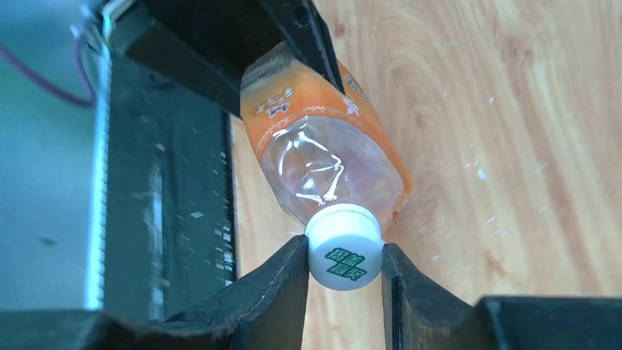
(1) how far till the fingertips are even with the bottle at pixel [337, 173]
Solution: 2.6 cm or so.
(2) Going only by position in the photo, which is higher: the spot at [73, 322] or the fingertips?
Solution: The fingertips are higher in the photo.
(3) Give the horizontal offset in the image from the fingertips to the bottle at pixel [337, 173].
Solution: About 0.4 cm left.
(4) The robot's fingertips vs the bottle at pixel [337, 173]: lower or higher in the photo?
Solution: The robot's fingertips are lower in the photo.
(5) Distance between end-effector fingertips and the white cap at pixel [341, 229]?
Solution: Close to 2.1 cm.
